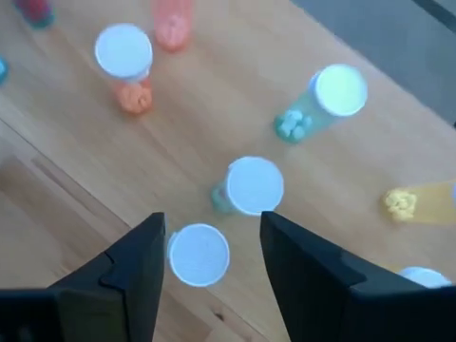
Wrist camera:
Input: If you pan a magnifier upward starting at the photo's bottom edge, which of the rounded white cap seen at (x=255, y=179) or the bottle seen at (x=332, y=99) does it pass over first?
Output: the rounded white cap
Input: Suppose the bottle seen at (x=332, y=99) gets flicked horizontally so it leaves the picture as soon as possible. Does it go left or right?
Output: right
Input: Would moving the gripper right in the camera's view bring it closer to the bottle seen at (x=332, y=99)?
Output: yes
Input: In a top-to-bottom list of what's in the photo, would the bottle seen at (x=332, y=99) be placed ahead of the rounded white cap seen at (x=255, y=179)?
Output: yes
